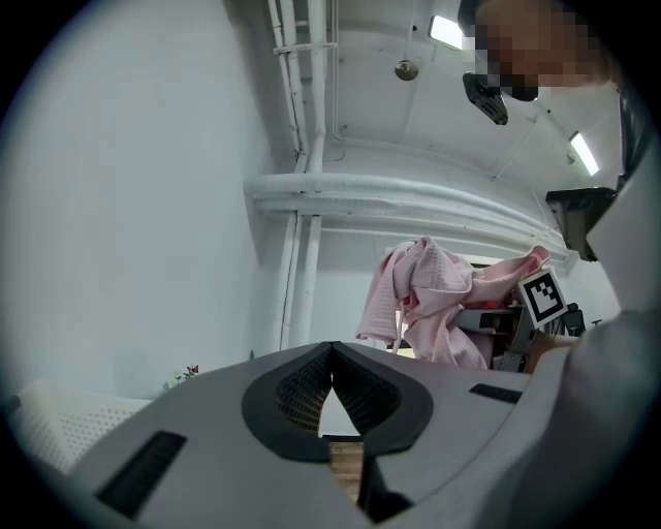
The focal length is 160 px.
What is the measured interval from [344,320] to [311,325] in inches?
10.10

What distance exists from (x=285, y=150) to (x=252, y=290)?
5.311 ft

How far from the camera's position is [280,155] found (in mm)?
1505

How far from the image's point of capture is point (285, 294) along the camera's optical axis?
3.405ft

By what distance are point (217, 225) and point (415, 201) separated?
1347 mm

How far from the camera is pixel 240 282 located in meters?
1.043

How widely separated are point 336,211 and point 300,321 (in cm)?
86.2

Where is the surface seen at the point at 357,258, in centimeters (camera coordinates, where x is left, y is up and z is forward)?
(-26.7, 6.4, 128.3)

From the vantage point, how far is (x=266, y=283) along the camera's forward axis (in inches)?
50.60

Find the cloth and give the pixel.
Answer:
(430, 301)

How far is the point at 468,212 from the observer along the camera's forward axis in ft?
3.598

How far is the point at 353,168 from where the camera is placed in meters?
1.401

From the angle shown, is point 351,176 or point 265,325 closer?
point 351,176

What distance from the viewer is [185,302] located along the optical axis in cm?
57.2

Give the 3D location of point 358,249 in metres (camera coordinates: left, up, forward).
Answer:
(-0.280, 0.145, 1.303)

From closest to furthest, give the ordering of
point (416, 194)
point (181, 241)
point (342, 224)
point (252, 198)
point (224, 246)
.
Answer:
point (181, 241)
point (224, 246)
point (416, 194)
point (252, 198)
point (342, 224)

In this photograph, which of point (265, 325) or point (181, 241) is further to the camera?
point (265, 325)

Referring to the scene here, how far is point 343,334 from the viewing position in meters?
1.141
